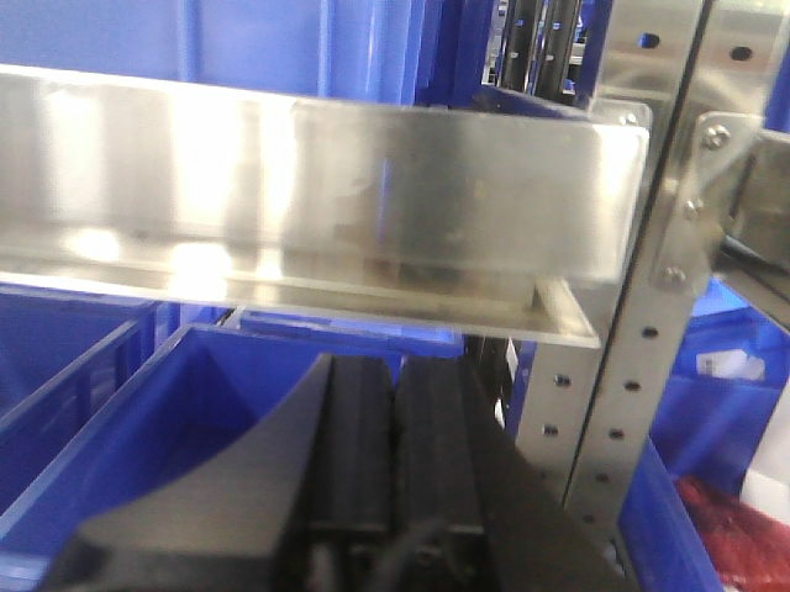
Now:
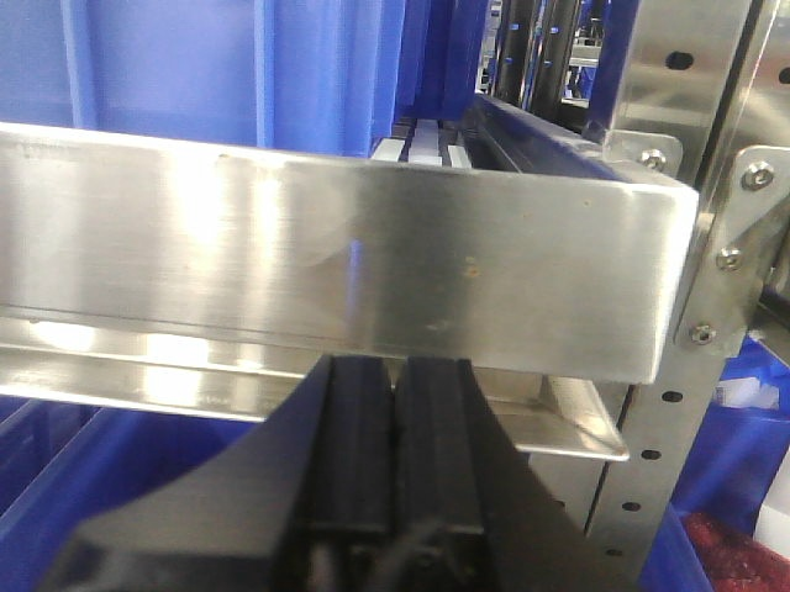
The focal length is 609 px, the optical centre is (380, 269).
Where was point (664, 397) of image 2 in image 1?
[643, 334]
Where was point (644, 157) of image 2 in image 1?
[621, 121]
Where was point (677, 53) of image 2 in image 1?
[647, 34]
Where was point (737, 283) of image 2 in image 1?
[702, 231]
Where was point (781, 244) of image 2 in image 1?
[738, 196]
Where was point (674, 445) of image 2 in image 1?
[652, 378]
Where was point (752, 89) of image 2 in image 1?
[709, 66]
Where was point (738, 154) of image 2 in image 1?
[699, 119]
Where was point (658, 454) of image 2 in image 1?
[638, 386]
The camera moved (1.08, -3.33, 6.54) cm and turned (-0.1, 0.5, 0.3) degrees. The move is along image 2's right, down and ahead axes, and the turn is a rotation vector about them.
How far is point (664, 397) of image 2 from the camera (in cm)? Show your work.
Same point in image 1: (643, 334)
Lens distortion: small
Corrected for the turn = (643, 334) rotated by (0.1, -0.5, -0.3) degrees = (637, 331)
Shift in y = 331 - 397 = -66 px
Pixels from centre = 331 - 269 = 62 px
Depth = (focal length * move down - pixels from centre * move ahead) / shift = (609 * (-3.33) - 62 * 6.54) / (-66) = (-2027.97 - 405.48) / (-66) = -2433.45 / (-66) = 36.9 cm
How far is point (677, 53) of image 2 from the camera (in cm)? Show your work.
Same point in image 1: (647, 34)
Lens distortion: small
Corrected for the turn = (647, 34) rotated by (0.1, -0.5, -0.3) degrees = (640, 32)
Shift in x = 640 - 677 = -37 px
Pixels from centre = 640 - 380 = 260 px
Depth = (focal length * move right - pixels from centre * move ahead) / shift = (609 * 1.08 - 260 * 6.54) / (-37) = (657.72 - 1700.4) / (-37) = -1042.68 / (-37) = 28.2 cm
